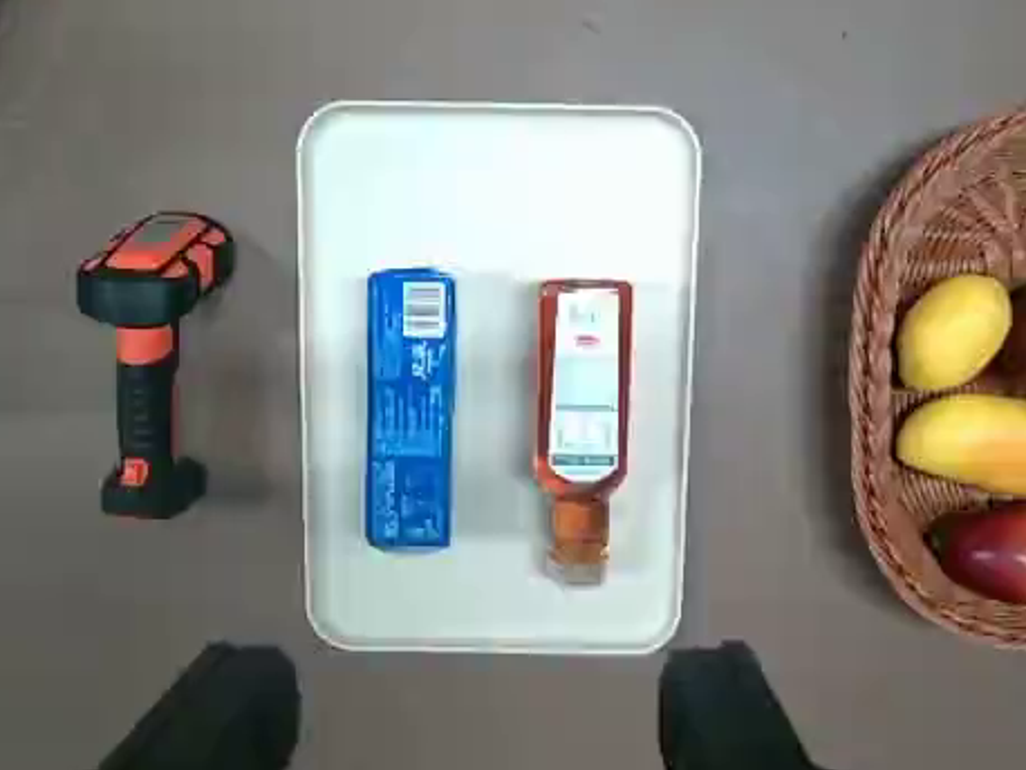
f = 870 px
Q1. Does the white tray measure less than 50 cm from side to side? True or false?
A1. true

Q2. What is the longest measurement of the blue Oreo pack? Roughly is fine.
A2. approx. 18 cm

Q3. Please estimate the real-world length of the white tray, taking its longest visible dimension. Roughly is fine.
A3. approx. 38 cm

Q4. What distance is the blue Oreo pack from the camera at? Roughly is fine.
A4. approx. 53 cm

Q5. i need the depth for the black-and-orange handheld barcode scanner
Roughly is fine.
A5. approx. 51 cm

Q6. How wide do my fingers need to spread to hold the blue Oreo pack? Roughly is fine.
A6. approx. 5 cm

